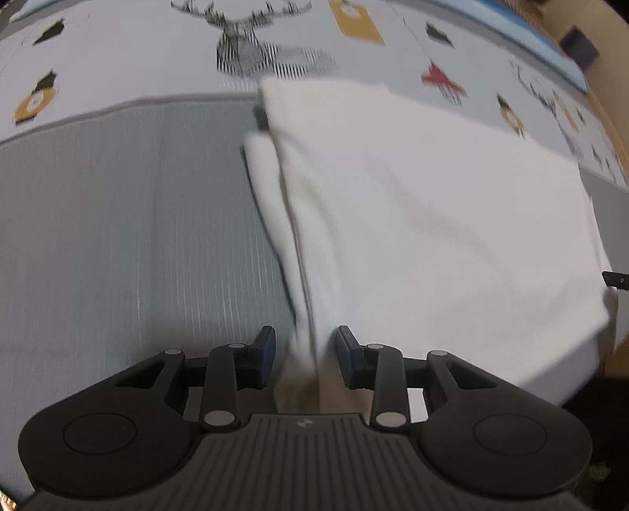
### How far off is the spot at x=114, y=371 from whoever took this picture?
Its depth is about 5.8 inches.

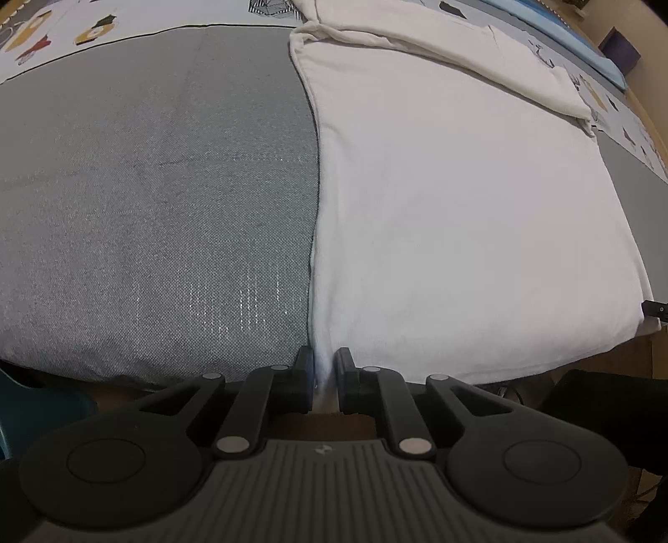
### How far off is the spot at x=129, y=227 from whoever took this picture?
Its depth is about 6.6 inches.

